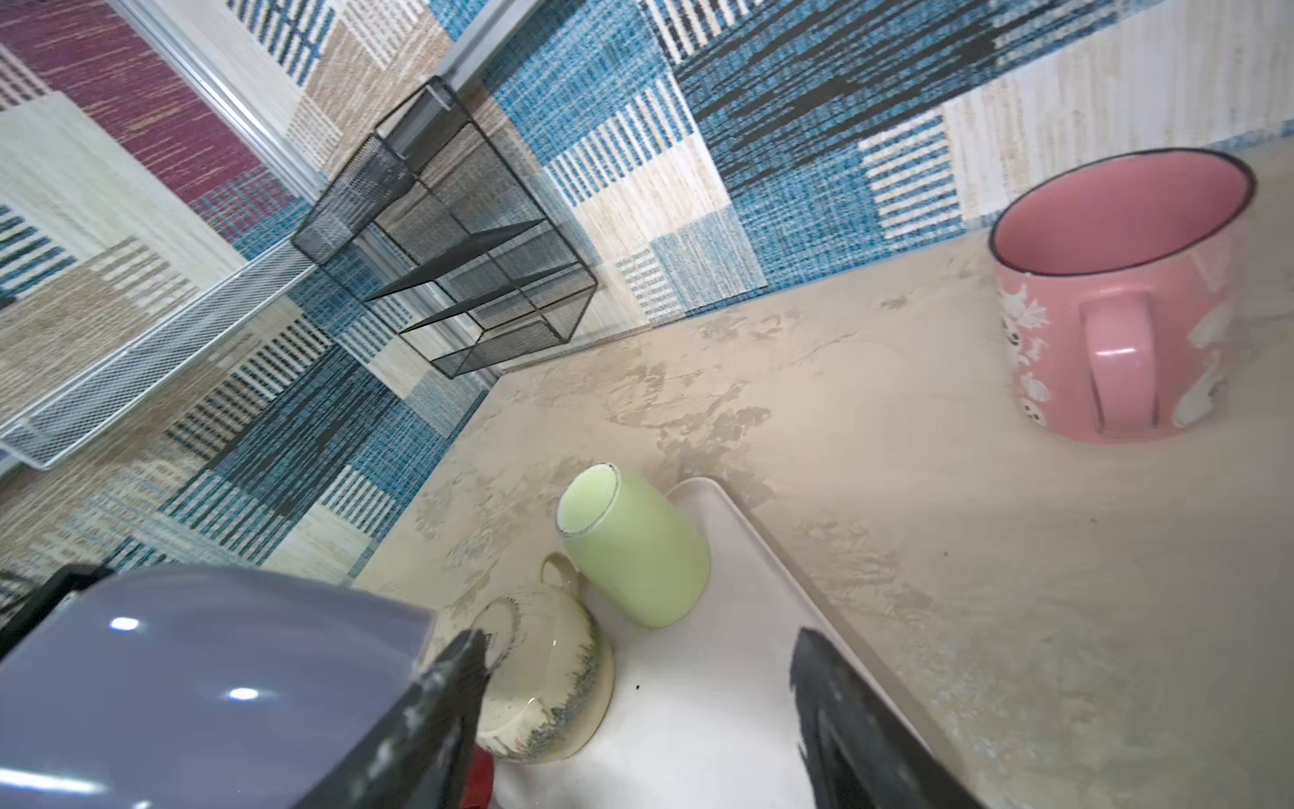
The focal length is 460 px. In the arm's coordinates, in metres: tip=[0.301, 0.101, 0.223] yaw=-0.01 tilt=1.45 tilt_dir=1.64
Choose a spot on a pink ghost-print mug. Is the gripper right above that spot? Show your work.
Pink ghost-print mug: pixel (1116, 248)
Where the gripper would land: below the picture
Gap right in the picture ≈ 0.227 m
Gap up in the picture ≈ 0.194 m
Picture right, in the arm's axes = (cos(yaw), sin(yaw)) = (cos(-0.01), sin(-0.01)) = (1.000, -0.010)
Picture up, in the arm's axes = (-sin(yaw), cos(yaw)) = (0.010, 1.000)
Move = gap right × picture right + gap up × picture up = 0.227 × (1.000, -0.010) + 0.194 × (0.010, 1.000) = (0.229, 0.192) m
Goal = tip + move = (0.301, 0.101) + (0.229, 0.192) = (0.530, 0.293) m
Distance to move = √(0.229² + 0.192²) = 0.299 m
Lined up (within 0.02 m)? 0.299 ≥ 0.02, so no
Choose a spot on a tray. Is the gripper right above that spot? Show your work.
Tray: pixel (694, 739)
Where the gripper would land: below the picture
Gap right in the picture ≈ -0.091 m
Gap up in the picture ≈ 0.067 m
Picture right, in the arm's axes = (cos(yaw), sin(yaw)) = (cos(-0.01), sin(-0.01)) = (1.000, -0.010)
Picture up, in the arm's axes = (-sin(yaw), cos(yaw)) = (0.010, 1.000)
Move = gap right × picture right + gap up × picture up = -0.091 × (1.000, -0.010) + 0.067 × (0.010, 1.000) = (-0.090, 0.068) m
Goal = tip + move = (0.301, 0.101) + (-0.090, 0.068) = (0.211, 0.169) m
Distance to move = √((-0.090)² + 0.068²) = 0.113 m
Lined up (within 0.02 m)? 0.113 ≥ 0.02, so no
